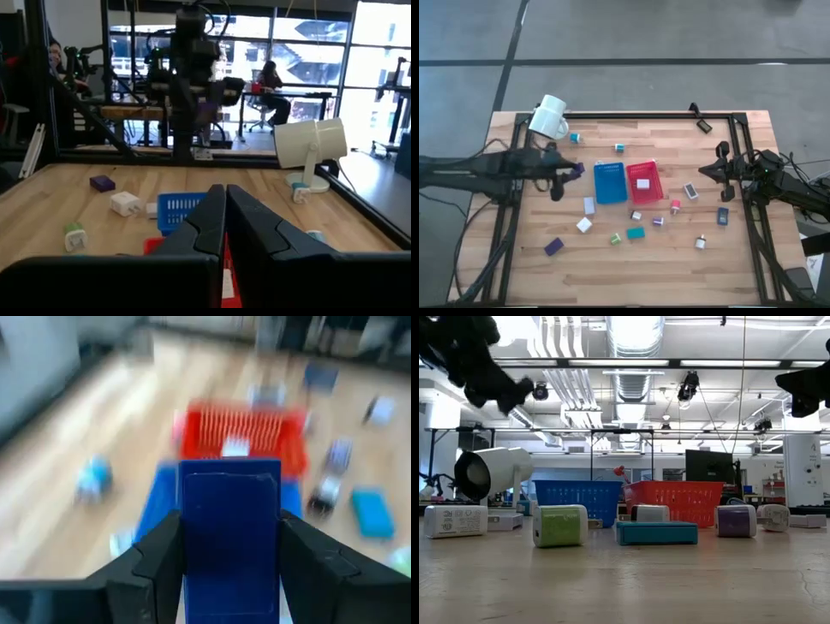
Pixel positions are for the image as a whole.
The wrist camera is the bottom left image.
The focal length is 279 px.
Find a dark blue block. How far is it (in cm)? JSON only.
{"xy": [229, 529], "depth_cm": 9.4}
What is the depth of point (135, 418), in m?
0.451
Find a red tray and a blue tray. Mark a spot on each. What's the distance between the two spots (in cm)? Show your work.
Red tray: at (266, 445), depth ~ 41.0 cm
Blue tray: at (152, 500), depth ~ 27.9 cm
Difference in the image plane ~ 15.9 cm
Depth difference = 41.0 - 27.9 = 13.1 cm
Distance = sqrt(difference in the image plane**2 + depth difference**2) = sqrt(15.9**2 + 13.1**2) = 20.6 cm
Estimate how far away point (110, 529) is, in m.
0.313
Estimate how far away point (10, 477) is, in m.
0.354
